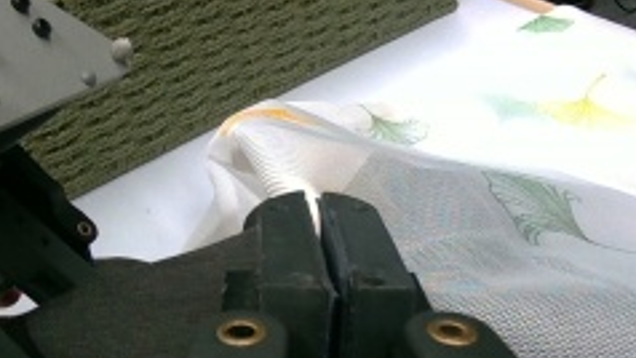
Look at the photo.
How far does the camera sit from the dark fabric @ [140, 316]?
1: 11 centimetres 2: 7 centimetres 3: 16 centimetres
3
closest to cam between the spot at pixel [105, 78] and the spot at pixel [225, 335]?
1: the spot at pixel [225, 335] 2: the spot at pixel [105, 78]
1
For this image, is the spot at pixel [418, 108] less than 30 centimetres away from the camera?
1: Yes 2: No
2
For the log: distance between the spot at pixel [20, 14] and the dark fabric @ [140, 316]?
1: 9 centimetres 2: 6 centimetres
1
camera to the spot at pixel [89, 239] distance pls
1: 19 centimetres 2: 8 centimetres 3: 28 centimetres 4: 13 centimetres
1
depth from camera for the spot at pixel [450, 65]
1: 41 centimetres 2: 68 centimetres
1
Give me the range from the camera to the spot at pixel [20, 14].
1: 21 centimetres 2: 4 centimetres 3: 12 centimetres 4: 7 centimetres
3
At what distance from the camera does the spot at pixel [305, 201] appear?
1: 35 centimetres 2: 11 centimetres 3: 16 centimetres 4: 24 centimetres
2
